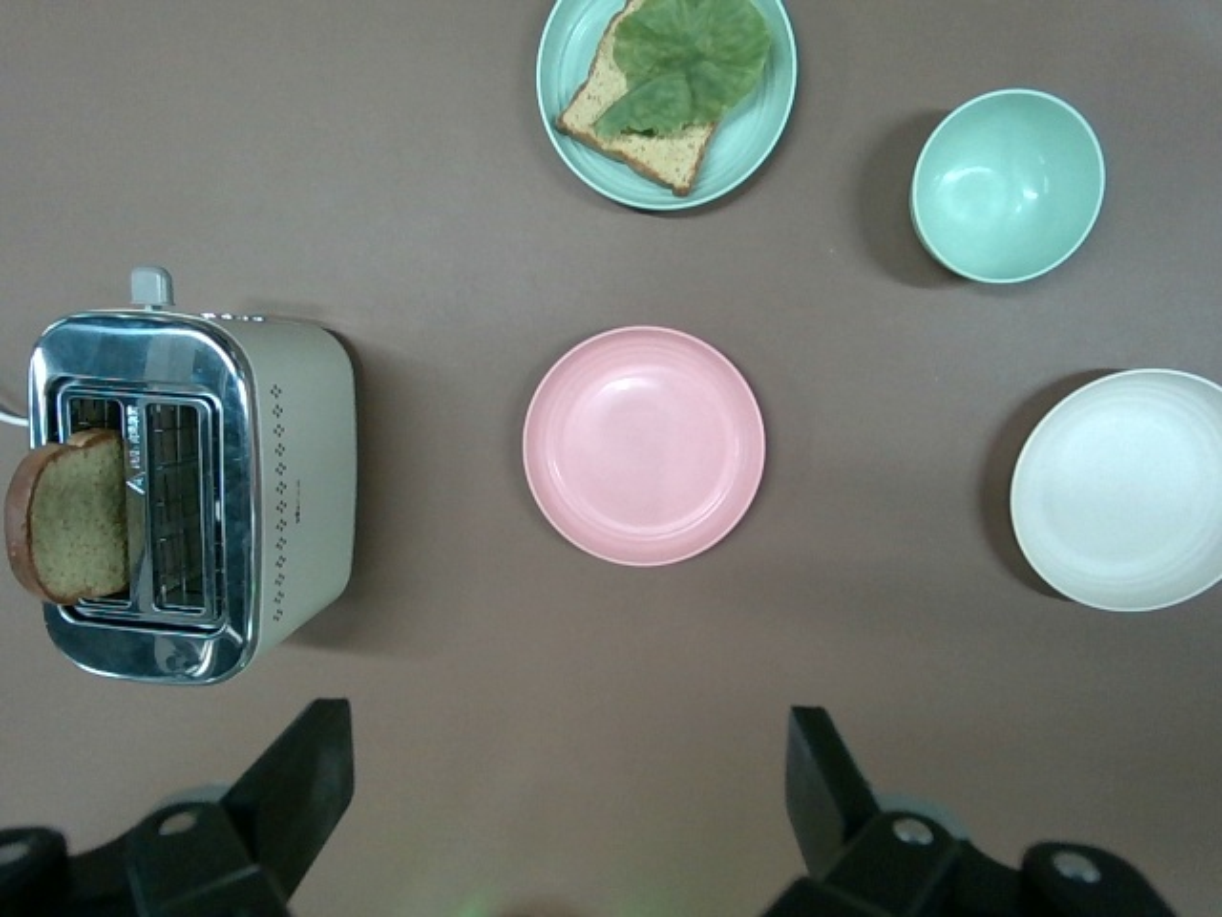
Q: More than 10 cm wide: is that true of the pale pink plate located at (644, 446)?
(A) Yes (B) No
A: (A) Yes
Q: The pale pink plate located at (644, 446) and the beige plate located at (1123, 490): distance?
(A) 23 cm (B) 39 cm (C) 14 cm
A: (B) 39 cm
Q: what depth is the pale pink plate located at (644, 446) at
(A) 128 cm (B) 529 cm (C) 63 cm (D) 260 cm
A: (C) 63 cm
